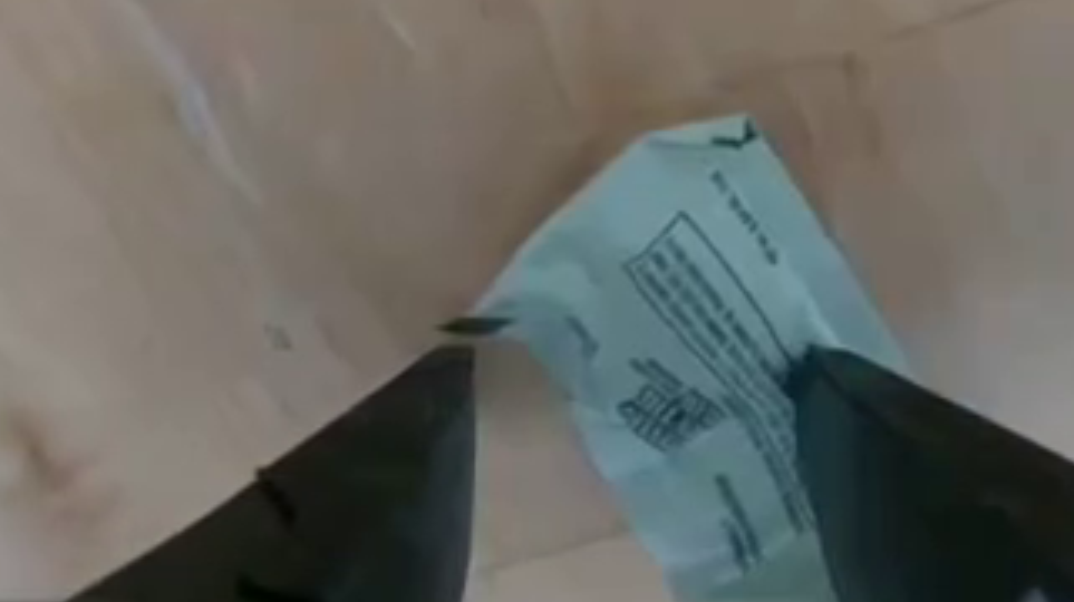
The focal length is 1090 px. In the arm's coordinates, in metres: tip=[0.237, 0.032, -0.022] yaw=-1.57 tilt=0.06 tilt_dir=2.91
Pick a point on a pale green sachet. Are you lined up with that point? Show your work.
Pale green sachet: at (724, 416)
Spot straight below the gripper: (642, 387)
Gap right in the picture ≈ 0.008 m
Gap up in the picture ≈ 0.001 m
Picture right, in the arm's axes = (cos(yaw), sin(yaw)) = (cos(-1.57), sin(-1.57)) = (0.001, -1.000)
Picture up, in the arm's axes = (-sin(yaw), cos(yaw)) = (1.000, 0.001)
Move = gap right × picture right + gap up × picture up = 0.008 × (0.001, -1.000) + 0.001 × (1.000, 0.001) = (0.001, -0.008) m
Target = tip + move = (0.237, 0.032) + (0.001, -0.008) = (0.238, 0.024) m
Distance to move = √(0.001² + (-0.008)²) = 0.008 m
Lined up (within 0.02 m)? 0.008 < 0.02, so yes
